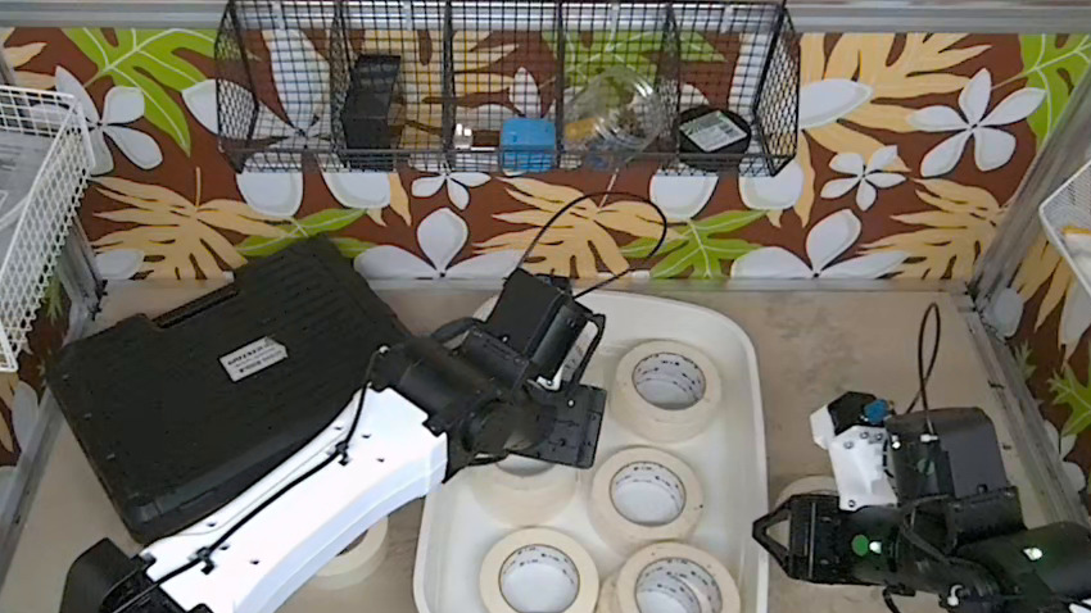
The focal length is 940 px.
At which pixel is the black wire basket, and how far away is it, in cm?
(693, 69), 100.4 cm
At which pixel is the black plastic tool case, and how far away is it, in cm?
(275, 349), 106.8 cm
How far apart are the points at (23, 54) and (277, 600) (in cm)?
79.6
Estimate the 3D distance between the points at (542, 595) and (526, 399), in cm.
34.6
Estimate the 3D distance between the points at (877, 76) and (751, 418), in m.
0.408
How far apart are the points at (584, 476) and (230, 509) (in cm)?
56.4
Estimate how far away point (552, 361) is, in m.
0.654
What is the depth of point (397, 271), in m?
1.266
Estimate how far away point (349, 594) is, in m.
0.953
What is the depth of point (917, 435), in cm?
62.1
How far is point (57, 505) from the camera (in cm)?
104.0
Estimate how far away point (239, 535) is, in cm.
49.5
